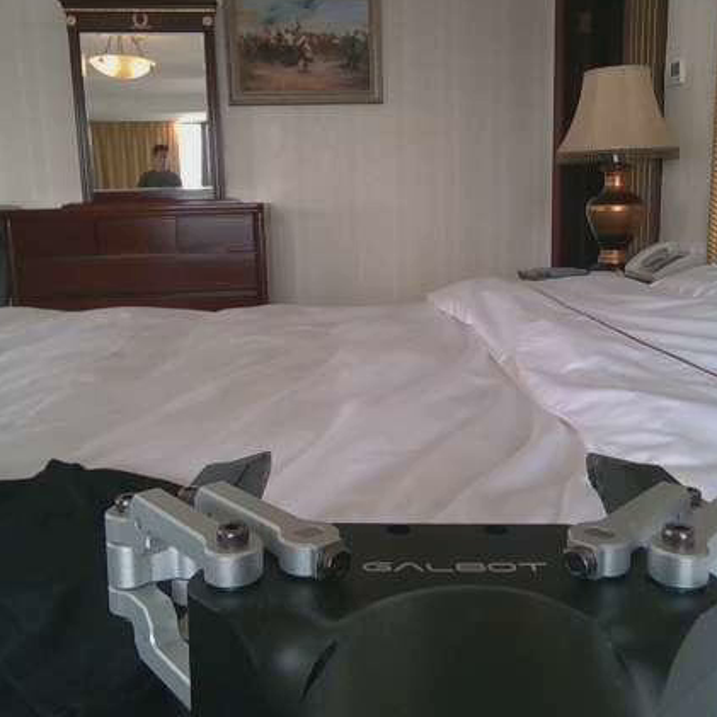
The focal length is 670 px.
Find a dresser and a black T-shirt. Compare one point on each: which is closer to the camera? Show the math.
Dresser: pixel (131, 252), depth ~ 305.5 cm
Black T-shirt: pixel (0, 556), depth ~ 49.1 cm
Compare the depths: 49.1 < 305.5
Answer: black T-shirt
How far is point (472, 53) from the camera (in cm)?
357.7
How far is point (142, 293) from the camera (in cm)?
308.3
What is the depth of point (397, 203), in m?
3.65
